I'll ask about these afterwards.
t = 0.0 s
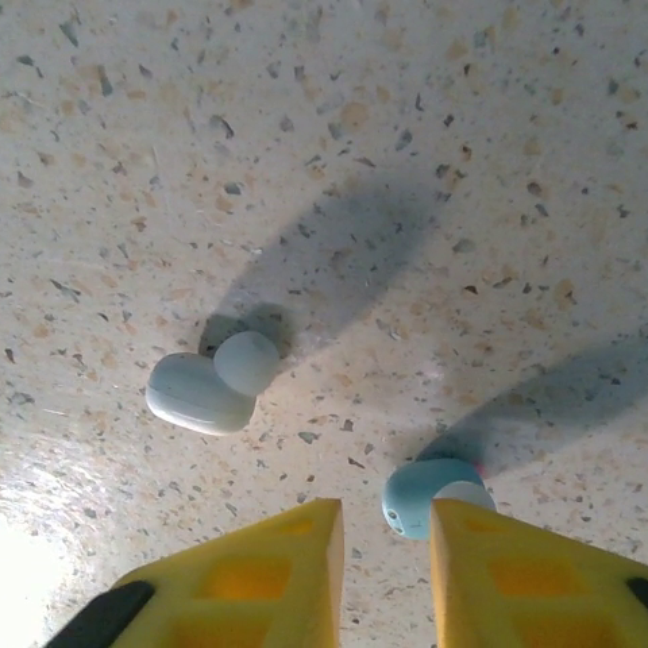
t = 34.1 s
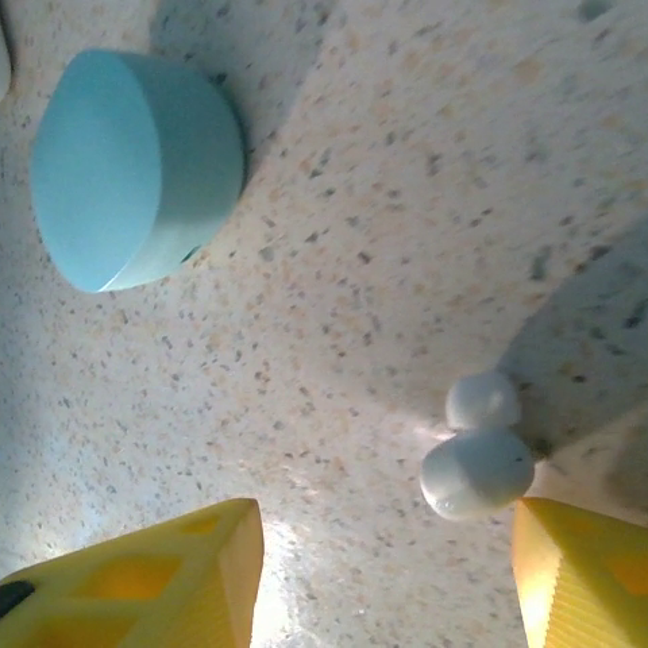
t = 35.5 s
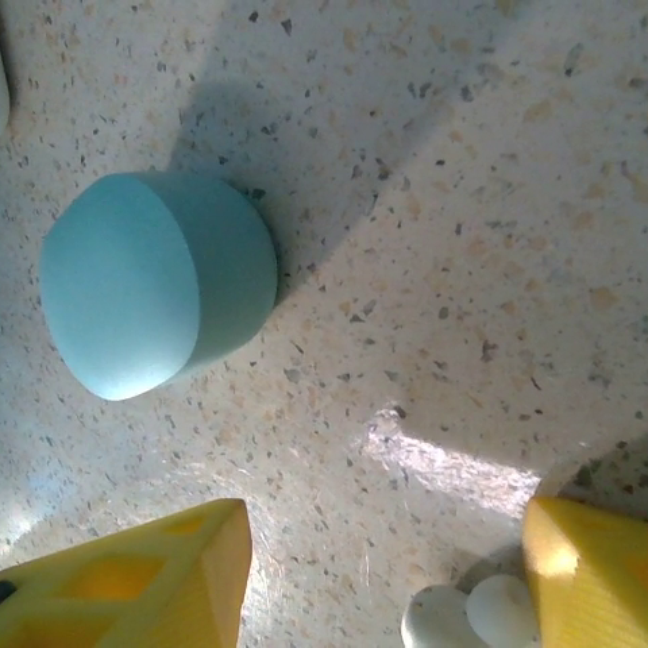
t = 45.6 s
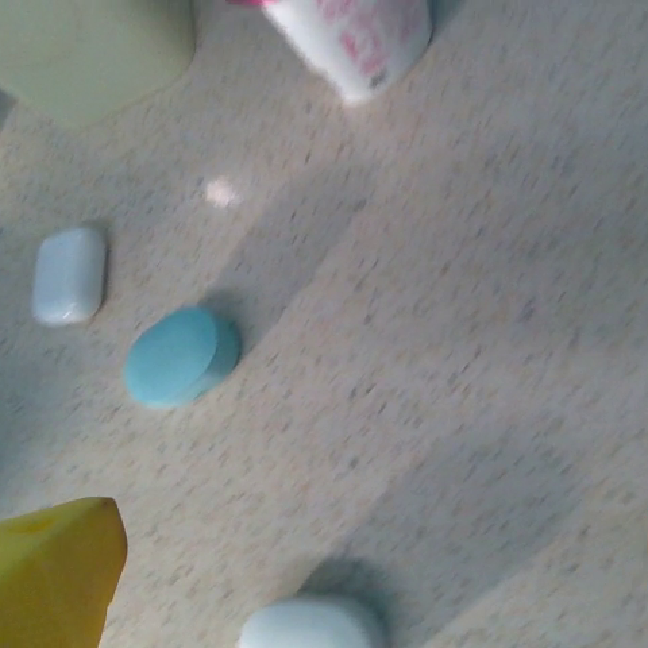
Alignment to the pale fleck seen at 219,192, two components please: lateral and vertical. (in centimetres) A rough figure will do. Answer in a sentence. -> For the TCP to aim directly at the pale fleck seen at 219,192, the required in-plane correction is 10 centimeters to the left and 1 centimeter up.
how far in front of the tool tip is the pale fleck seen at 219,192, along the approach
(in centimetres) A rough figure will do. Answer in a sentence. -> Only counting the approach direction, the pale fleck seen at 219,192 is forward of the fingertip plane by 24 centimeters.
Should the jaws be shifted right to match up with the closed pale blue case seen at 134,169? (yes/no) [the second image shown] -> no
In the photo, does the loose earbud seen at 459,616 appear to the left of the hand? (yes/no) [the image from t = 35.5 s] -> no
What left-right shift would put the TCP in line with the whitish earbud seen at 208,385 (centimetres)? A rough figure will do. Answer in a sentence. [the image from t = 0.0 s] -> Compared with the fingertips, the whitish earbud seen at 208,385 sits off to the side by 3 centimeters to the left.
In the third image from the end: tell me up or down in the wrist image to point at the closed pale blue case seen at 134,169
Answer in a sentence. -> Judging by the wrist camera, the tool tip reaches alignment with the closed pale blue case seen at 134,169 by moving up.
